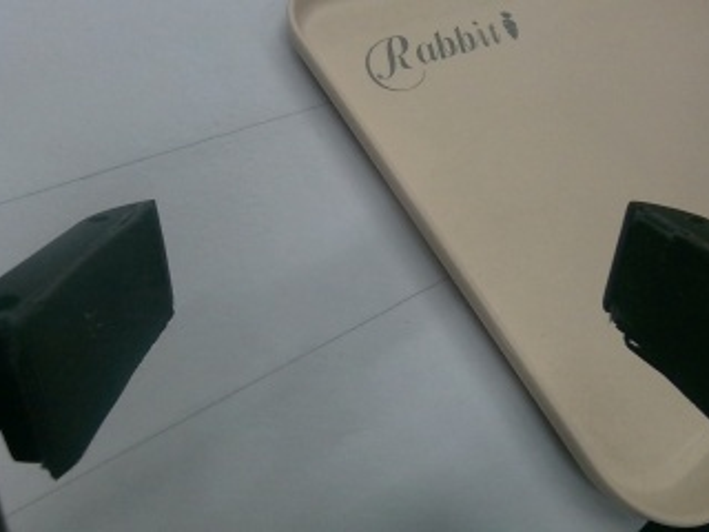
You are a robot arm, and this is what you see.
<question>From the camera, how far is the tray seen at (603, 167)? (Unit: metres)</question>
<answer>0.223</answer>
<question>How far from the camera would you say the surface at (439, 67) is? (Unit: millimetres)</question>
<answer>222</answer>
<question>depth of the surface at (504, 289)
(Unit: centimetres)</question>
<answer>18.8</answer>
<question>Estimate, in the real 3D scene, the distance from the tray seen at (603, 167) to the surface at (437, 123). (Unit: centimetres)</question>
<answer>8.3</answer>
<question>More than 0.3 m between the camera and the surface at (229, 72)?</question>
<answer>No</answer>
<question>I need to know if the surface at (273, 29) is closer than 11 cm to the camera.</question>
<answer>No</answer>
